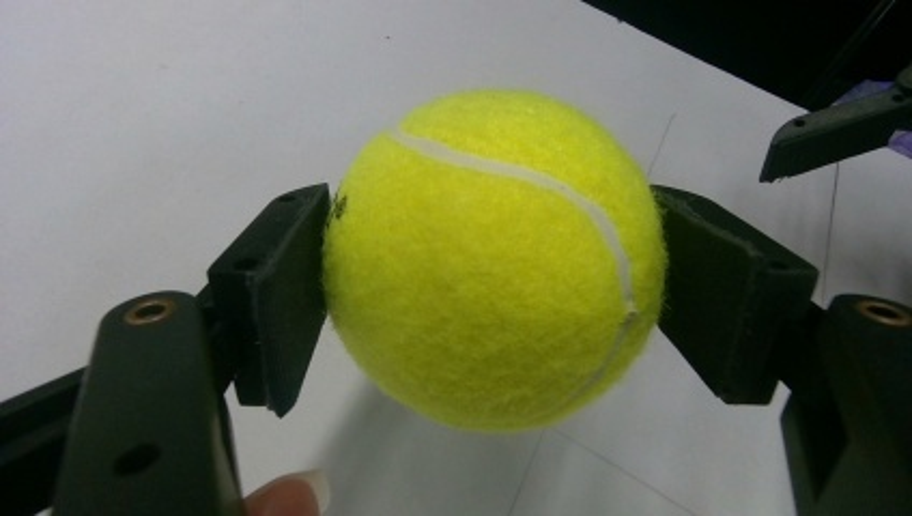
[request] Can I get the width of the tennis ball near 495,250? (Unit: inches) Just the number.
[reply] 2.0
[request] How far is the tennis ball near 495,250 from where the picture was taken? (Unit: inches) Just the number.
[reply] 2.3
